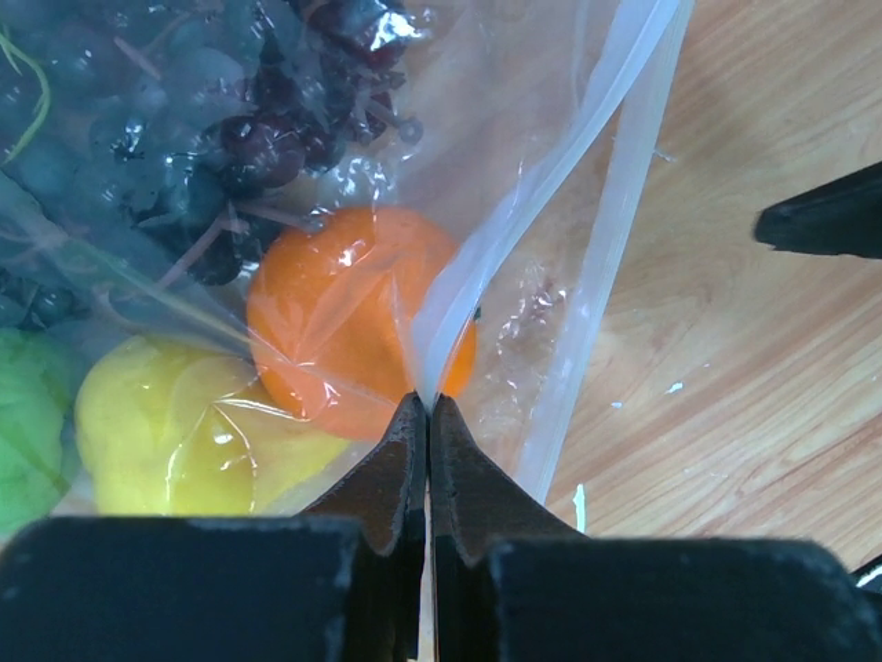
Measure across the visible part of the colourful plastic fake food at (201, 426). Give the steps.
True span: about 7.0 cm
Edge pixels: (76, 424), (317, 429)
Span in pixels = sqrt((317 - 76)^2 + (429 - 424)^2) = 241 px
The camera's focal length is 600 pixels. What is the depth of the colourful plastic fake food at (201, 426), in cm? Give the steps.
Depth = focal length * true span / span in pixels = 600 * 7.0 / 241 = 17.4 cm
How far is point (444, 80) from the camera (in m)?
0.213
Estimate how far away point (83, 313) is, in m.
0.187
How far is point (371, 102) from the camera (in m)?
0.181
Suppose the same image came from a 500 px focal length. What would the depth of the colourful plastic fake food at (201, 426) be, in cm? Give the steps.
Depth = focal length * true span / span in pixels = 500 * 7.0 / 241 = 14.5 cm
